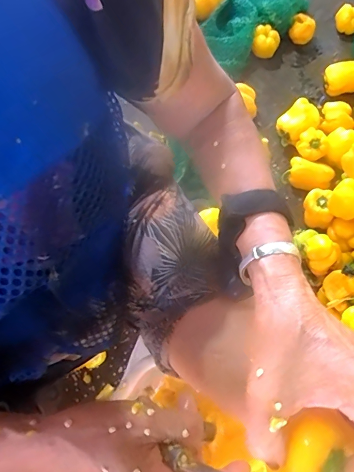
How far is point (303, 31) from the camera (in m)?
0.914
